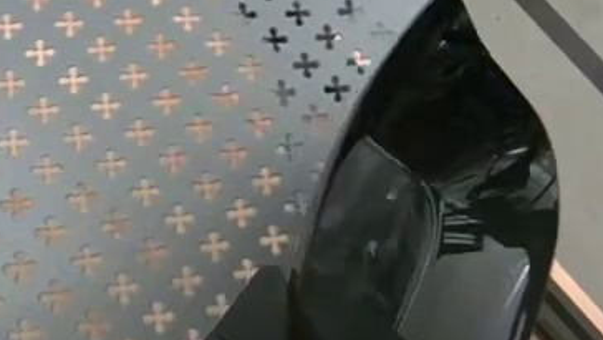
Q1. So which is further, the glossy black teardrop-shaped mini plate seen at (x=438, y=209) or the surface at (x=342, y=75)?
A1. The surface at (x=342, y=75) is more distant.

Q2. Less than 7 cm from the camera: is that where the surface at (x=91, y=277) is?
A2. No.

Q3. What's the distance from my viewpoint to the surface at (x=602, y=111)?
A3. Maybe 1.539 m.

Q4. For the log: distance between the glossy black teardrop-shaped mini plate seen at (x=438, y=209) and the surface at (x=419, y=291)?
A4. That's roughly 0.019 m.

